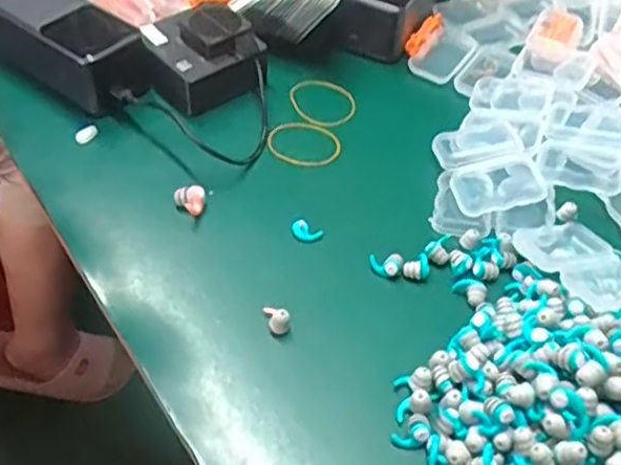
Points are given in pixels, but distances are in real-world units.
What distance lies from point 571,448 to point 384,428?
9.0 centimetres

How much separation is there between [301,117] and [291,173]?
0.202 feet

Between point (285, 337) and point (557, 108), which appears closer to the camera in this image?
point (285, 337)

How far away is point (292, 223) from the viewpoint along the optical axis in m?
0.432

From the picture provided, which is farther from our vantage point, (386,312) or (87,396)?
(87,396)

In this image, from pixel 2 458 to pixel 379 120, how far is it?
87.1 centimetres

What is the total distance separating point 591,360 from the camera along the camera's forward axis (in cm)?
32.4

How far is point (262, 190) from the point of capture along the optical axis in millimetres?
456

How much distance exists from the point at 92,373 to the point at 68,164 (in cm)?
70.6

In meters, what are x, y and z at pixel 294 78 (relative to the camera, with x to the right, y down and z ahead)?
(-0.012, -0.117, 0.532)

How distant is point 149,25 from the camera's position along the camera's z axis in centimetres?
51.3

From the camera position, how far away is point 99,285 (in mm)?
397

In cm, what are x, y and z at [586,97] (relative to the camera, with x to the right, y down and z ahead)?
(19.7, -9.6, 50.2)

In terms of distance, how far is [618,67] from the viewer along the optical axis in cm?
52.3

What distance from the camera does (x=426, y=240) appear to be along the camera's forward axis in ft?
1.411

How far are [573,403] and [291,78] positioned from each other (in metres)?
0.319

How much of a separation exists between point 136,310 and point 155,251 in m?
0.050

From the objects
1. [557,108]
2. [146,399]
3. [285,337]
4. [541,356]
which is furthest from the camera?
[146,399]

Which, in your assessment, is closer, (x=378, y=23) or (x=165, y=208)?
(x=165, y=208)

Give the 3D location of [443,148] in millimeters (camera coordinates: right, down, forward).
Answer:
(89, -57, 474)

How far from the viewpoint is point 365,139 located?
0.495 metres

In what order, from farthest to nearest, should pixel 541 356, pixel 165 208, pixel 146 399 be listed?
pixel 146 399, pixel 165 208, pixel 541 356

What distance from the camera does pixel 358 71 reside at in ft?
1.778
